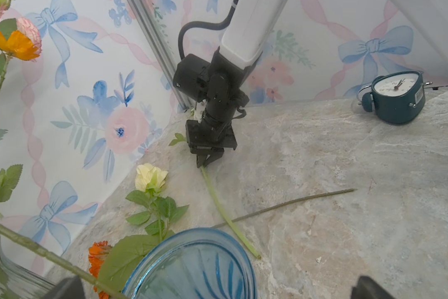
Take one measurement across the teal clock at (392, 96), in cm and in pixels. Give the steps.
Actual size ≈ 9.3 cm
Edges: (388, 75), (398, 124)
Size in pixels = √((398 - 388)² + (124 - 75)²) = 50 px
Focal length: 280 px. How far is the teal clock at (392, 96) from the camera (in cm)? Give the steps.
Distance from the camera = focal length × actual size / size in pixels = 280 × 9.3 / 50 = 52.1 cm
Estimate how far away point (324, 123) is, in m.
0.58
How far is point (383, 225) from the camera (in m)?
0.38
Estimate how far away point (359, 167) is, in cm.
46.9
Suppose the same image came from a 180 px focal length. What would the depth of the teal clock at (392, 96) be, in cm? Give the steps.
Distance from the camera = focal length × actual size / size in pixels = 180 × 9.3 / 50 = 33.5 cm
